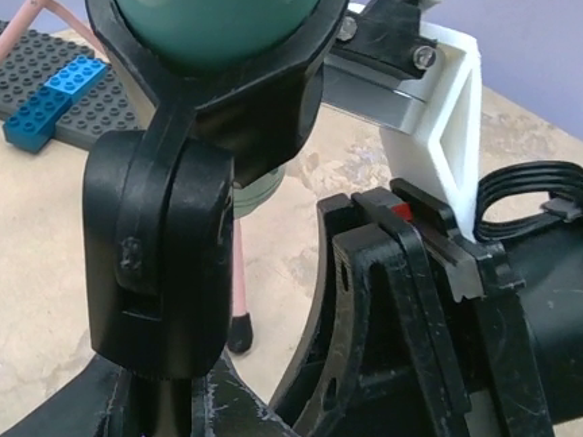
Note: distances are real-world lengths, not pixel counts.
**If I drew a straight line from the spot at pixel column 493, row 100 to the spot at pixel column 448, row 364, how long would it be?**
608 millimeters

**How far is the spot at pixel column 448, row 364 from where the picture was taken?**
145 millimeters

**Looking from the camera, how much further away is the spot at pixel column 450, row 372 than the spot at pixel column 200, row 135?**
63 millimeters

**Need the camera-distance difference: the spot at pixel column 574, row 97 minus the spot at pixel column 398, row 159.**
507 millimeters

**I'd like the distance from the camera to the spot at pixel column 493, row 100.**
699 millimeters

